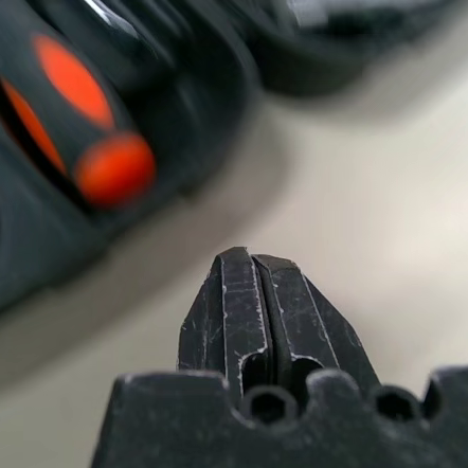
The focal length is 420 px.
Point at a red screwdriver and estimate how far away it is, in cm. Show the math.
Location: (70, 111)
Opposite edges: (19, 115), (91, 67)
Apparent size = sqrt((91 - 19)^2 + (115 - 67)^2) = 87 px
Physical size ≈ 2.4 cm
Depth = focal length * physical size / apparent size = 420 * 2.4 / 87 = 11.6 cm
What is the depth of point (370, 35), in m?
0.134
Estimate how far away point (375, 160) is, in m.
0.134
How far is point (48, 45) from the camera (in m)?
0.120
